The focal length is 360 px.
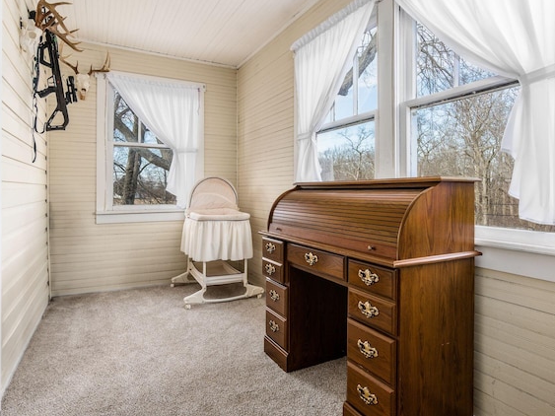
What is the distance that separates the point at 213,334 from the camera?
2905 millimetres

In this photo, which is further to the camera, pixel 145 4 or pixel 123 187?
pixel 123 187

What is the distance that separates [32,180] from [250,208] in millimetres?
2248

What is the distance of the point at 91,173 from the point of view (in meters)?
4.14

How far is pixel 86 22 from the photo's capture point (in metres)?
3.61

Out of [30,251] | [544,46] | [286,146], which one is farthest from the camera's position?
[286,146]

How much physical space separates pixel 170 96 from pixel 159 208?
1385mm

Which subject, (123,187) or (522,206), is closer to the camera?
(522,206)

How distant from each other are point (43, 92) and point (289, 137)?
2.12m

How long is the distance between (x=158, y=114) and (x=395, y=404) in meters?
3.96

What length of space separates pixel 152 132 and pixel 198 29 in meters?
1.37

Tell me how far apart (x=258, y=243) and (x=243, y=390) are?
7.47 feet

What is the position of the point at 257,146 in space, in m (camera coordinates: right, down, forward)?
(-0.23, -0.74, 4.30)

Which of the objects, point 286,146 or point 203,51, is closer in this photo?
point 286,146

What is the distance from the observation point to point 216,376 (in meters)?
2.26

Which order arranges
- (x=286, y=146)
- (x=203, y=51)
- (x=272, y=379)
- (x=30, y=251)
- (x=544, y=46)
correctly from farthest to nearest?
(x=203, y=51)
(x=286, y=146)
(x=30, y=251)
(x=272, y=379)
(x=544, y=46)

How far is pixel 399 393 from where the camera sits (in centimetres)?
151

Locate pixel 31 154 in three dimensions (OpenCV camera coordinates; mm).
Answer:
(-1937, -423, 2873)

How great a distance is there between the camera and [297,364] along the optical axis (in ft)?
7.67

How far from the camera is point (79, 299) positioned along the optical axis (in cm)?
390

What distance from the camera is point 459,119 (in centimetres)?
198

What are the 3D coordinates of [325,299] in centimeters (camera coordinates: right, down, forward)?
(33, 63, 247)

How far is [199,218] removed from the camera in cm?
351
